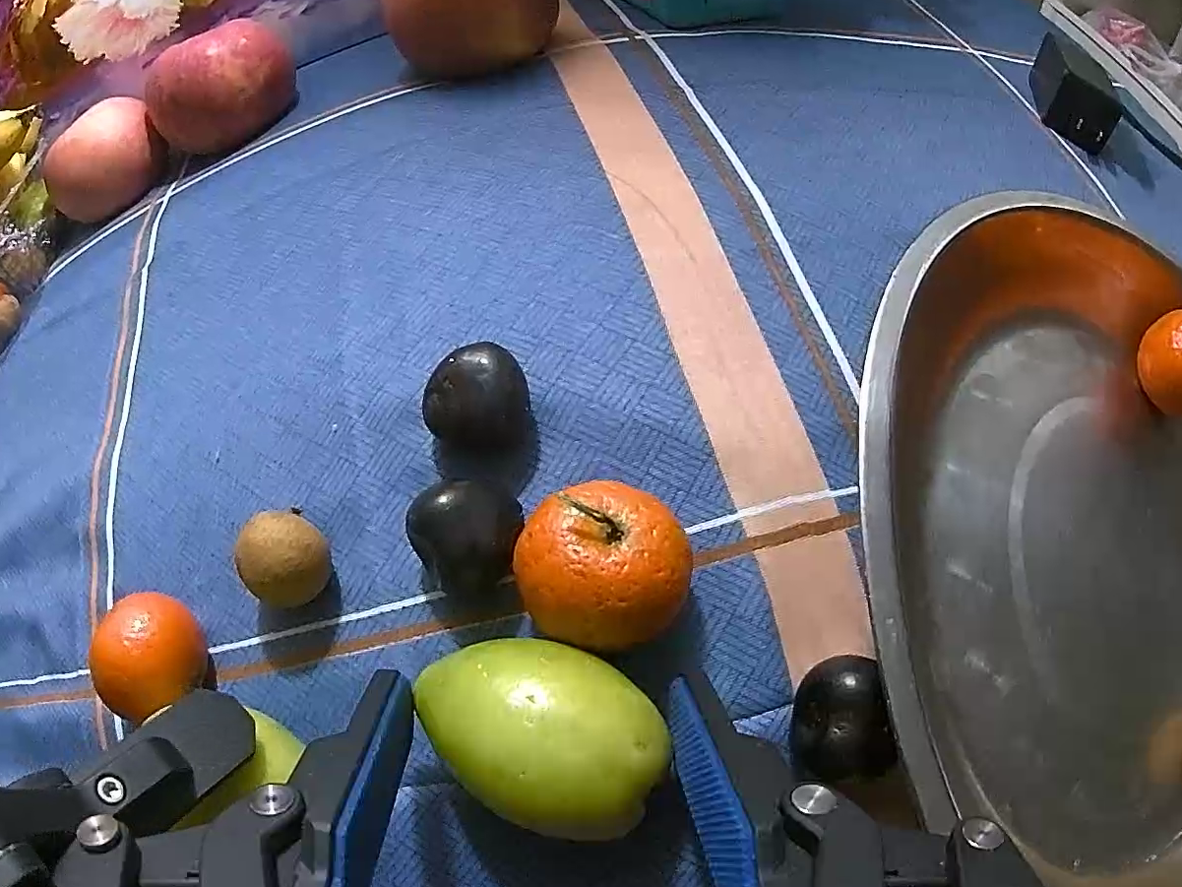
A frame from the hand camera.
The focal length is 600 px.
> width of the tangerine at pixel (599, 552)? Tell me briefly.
roughly 0.036 metres
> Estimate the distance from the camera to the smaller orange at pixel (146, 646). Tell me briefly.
Maybe 0.128 metres.
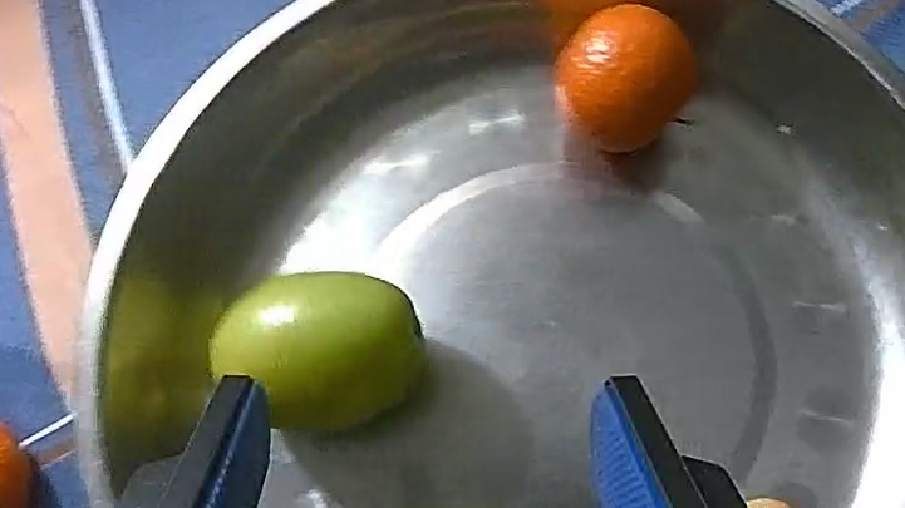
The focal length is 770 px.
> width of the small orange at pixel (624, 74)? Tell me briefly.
roughly 0.034 metres
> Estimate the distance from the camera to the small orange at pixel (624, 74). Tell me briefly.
Maybe 0.188 metres.
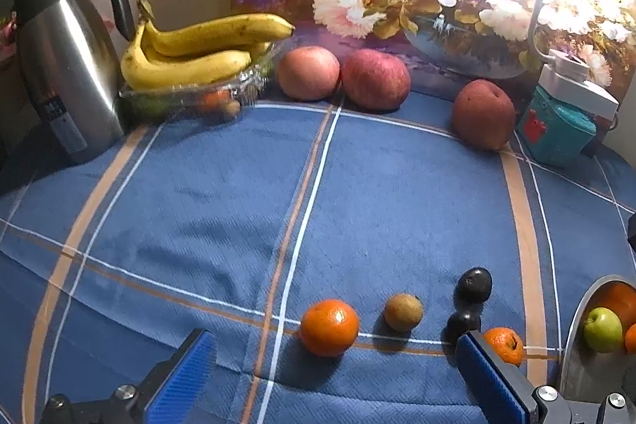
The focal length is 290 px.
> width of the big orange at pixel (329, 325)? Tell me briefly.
roughly 0.037 metres
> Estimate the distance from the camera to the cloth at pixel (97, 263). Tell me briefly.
Maybe 0.197 metres.
